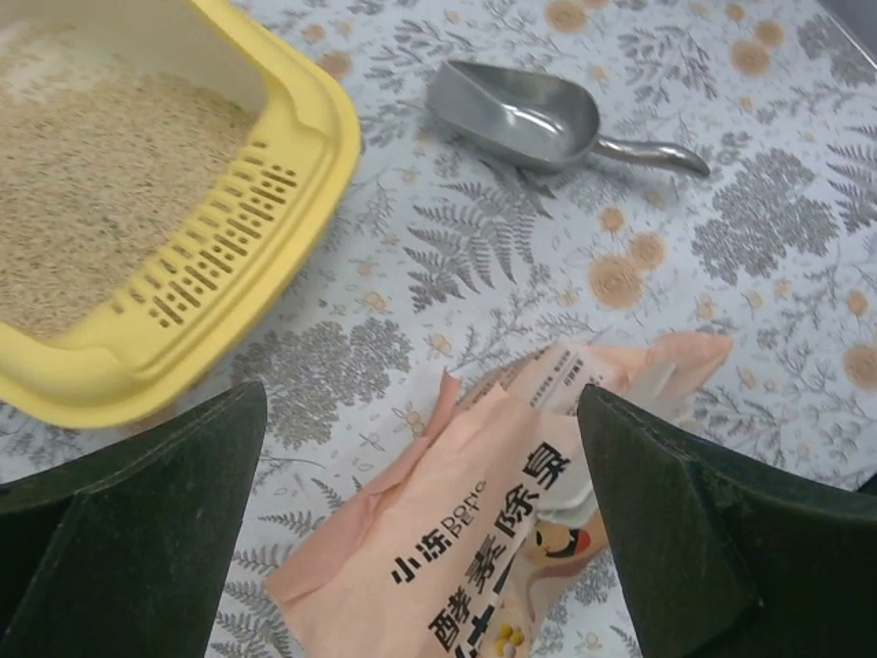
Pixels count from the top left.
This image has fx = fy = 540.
How far is the yellow plastic litter box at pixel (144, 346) from my fingertips? A rough figure will do. Tell me briefly.

Something like 21 centimetres.

left/right distance from the fingertips to the silver scoop
A rough figure will do. Tell me briefly.

Should be 9 centimetres right.

How far does the TCP still need to travel forward to reach the level of the silver scoop? A rough figure will do. Tell me briefly.

I'd say 36 centimetres.

